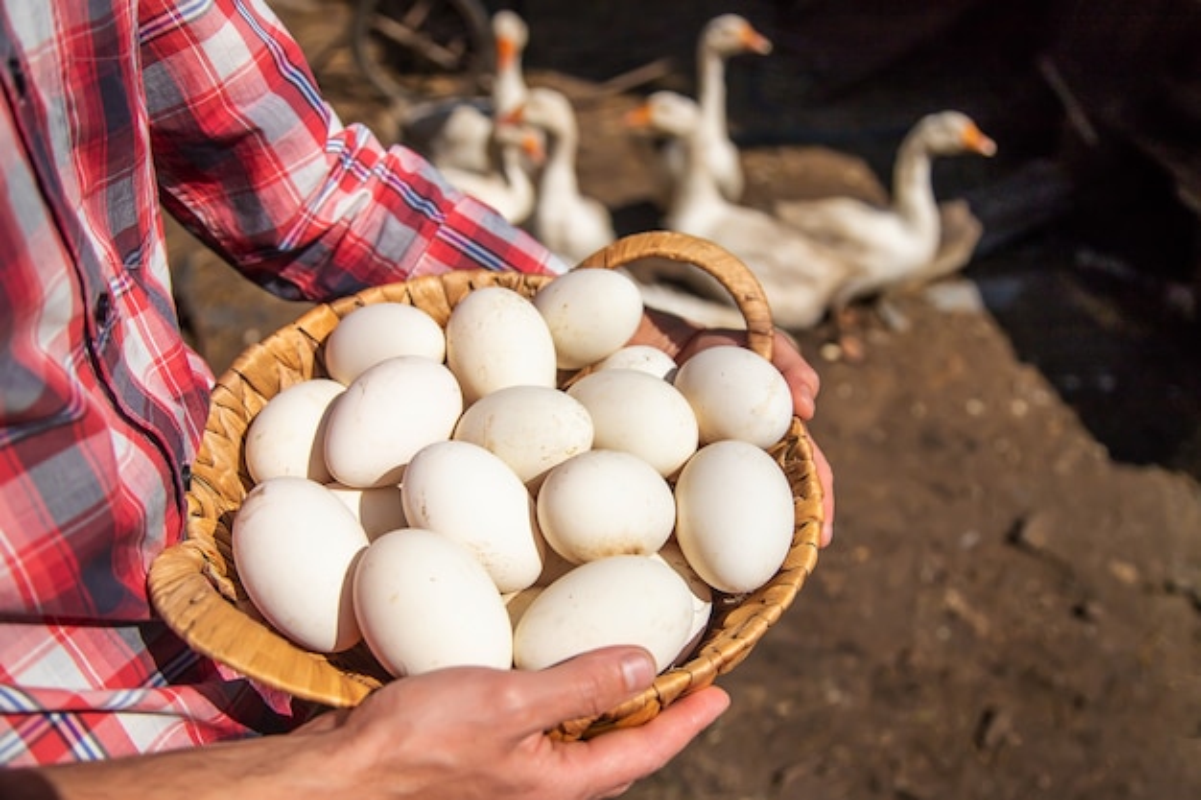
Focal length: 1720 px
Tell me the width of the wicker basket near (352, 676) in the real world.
~33.1cm

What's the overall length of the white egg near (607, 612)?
~8.8cm

